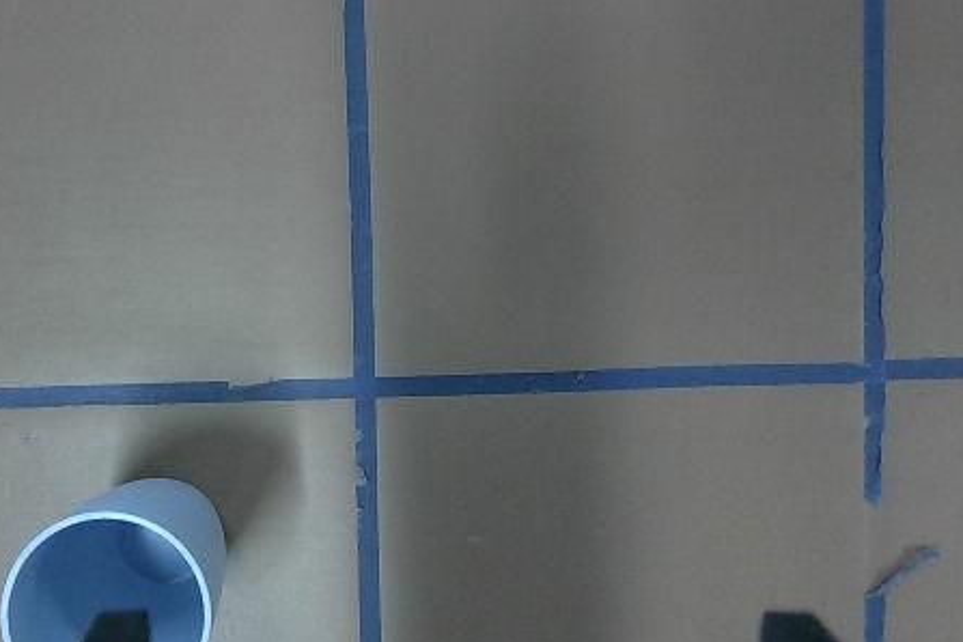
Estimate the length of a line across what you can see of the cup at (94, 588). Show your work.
Actual size ≈ 7.9 cm
Edges: (6, 584), (219, 596)
Apparent size = √((219 − 6)² + (596 − 584)²) = 213 px
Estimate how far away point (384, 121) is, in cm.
46.6
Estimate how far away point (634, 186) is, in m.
0.467
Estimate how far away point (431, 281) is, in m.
0.469
